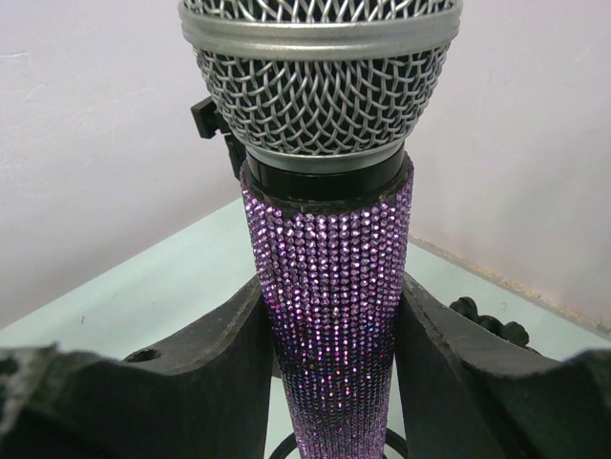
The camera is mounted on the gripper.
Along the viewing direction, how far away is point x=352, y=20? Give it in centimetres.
I'd say 6.0 cm.
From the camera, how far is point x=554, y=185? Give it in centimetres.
Roughly 42.7 cm.
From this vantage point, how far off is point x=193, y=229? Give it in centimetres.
76.5 cm.
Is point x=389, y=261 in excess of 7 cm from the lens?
yes
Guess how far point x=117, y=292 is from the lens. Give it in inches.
Its depth is about 26.1 in.
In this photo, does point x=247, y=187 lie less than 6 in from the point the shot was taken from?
yes
